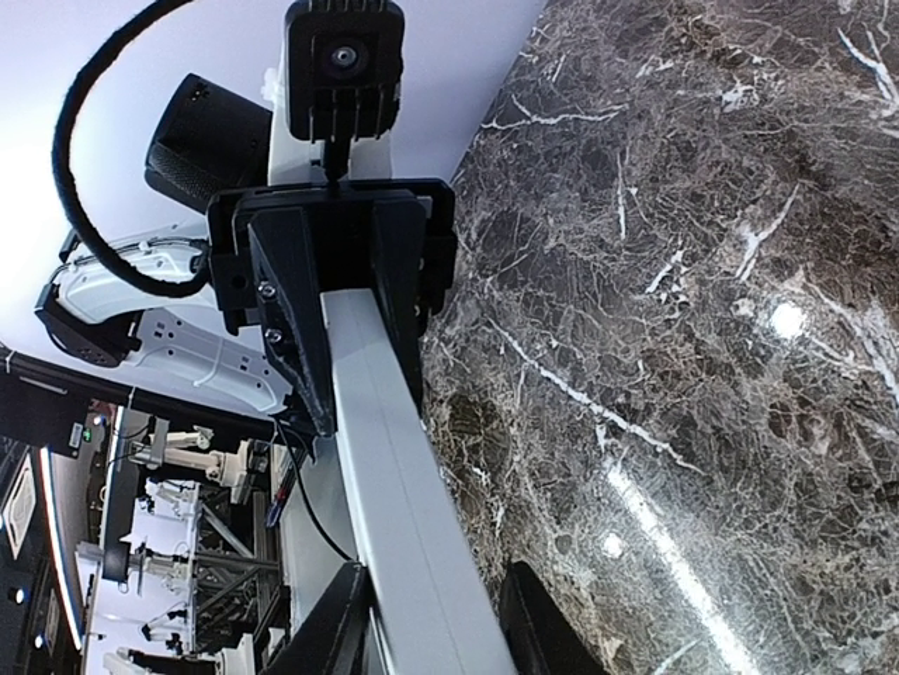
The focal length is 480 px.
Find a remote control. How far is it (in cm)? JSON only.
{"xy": [401, 492], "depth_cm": 9.7}
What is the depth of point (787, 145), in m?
0.228
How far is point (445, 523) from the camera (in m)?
0.091
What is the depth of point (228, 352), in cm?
49.5
